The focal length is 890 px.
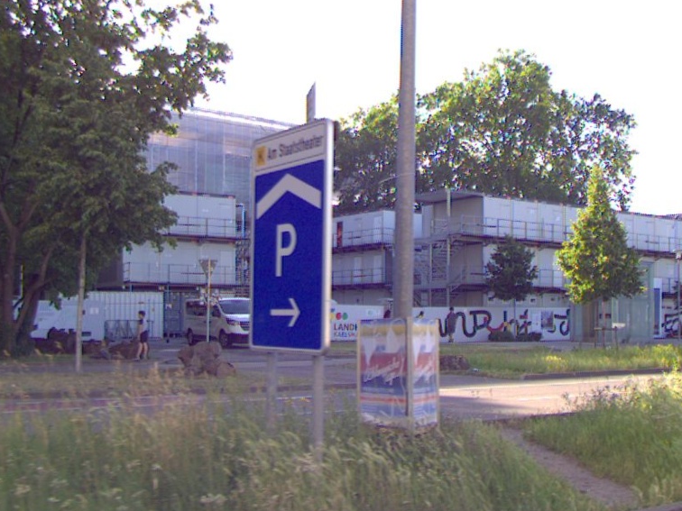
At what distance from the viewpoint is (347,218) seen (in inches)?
228

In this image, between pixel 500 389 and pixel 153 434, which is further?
pixel 500 389

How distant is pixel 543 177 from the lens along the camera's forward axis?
6963 cm

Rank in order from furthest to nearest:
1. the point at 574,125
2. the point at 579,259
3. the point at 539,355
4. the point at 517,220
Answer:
the point at 574,125 → the point at 517,220 → the point at 579,259 → the point at 539,355

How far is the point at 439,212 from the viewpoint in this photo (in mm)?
58476

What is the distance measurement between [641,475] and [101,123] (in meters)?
17.4

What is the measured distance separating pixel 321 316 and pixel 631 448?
3437mm

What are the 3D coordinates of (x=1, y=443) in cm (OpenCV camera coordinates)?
(-232, 124, 599)

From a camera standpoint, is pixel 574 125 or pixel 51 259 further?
pixel 574 125

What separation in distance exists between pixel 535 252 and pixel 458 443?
52.9 meters

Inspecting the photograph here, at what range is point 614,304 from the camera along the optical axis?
46504 mm

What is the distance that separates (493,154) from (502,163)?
22.5ft

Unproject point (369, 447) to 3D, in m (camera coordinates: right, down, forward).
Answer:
(0.21, 1.38, 6.56)

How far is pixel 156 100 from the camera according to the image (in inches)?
986

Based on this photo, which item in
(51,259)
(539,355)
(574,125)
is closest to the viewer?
(539,355)

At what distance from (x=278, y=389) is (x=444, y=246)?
124 feet

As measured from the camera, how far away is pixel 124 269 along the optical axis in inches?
2078

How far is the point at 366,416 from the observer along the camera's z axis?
6.97 metres

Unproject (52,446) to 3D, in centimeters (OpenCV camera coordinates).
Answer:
(-198, 127, 606)

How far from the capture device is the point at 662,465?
22.9 ft

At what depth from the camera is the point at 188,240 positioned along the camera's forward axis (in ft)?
181

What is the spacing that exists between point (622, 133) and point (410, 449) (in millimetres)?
71431

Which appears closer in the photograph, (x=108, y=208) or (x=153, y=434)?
(x=153, y=434)
